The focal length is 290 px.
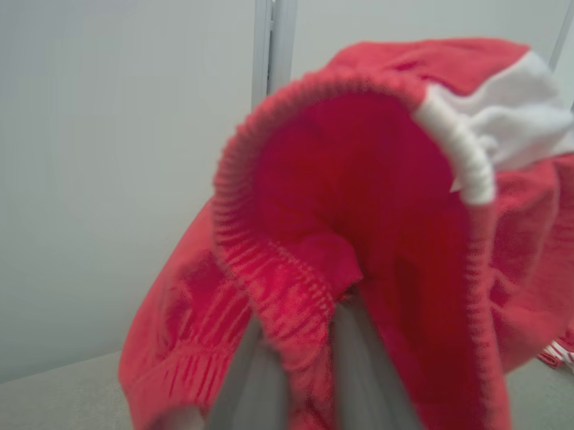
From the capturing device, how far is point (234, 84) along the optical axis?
17.01 inches

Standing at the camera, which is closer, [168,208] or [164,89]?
[164,89]

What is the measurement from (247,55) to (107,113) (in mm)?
199

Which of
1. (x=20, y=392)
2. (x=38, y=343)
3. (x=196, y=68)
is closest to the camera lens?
(x=20, y=392)

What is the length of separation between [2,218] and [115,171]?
5.46 inches

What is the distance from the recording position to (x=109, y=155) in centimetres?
39.5

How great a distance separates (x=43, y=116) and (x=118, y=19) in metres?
0.14

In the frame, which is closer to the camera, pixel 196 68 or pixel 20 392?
pixel 20 392

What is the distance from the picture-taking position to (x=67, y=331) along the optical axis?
453 mm

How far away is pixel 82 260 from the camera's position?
42.3 cm

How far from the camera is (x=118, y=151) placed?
0.40 meters

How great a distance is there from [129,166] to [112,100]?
84 millimetres

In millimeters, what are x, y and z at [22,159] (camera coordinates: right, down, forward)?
(-308, -65, 360)

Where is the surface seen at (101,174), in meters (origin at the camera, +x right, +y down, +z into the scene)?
(-0.238, -0.052, 0.400)

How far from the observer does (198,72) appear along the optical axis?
0.40m

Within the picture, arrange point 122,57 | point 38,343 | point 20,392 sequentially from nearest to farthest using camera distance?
point 20,392 < point 122,57 < point 38,343

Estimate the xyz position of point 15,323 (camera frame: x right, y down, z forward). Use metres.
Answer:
(-0.365, 0.146, 0.417)

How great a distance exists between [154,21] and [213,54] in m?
0.07

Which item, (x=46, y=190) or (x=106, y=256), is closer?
(x=46, y=190)

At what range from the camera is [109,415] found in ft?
0.88

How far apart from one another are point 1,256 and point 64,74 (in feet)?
0.78

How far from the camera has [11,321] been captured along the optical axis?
0.41 meters

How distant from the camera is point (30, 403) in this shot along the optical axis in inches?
10.93
